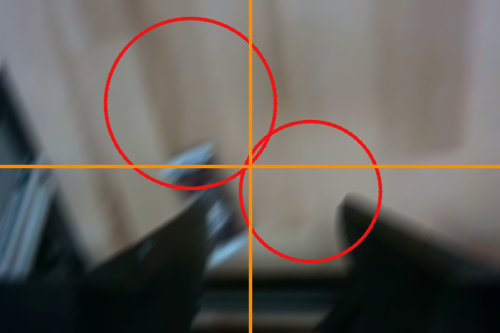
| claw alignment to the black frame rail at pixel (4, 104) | 18.2 cm left and 2.3 cm up |
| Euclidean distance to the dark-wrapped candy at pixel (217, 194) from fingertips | 9.1 cm |
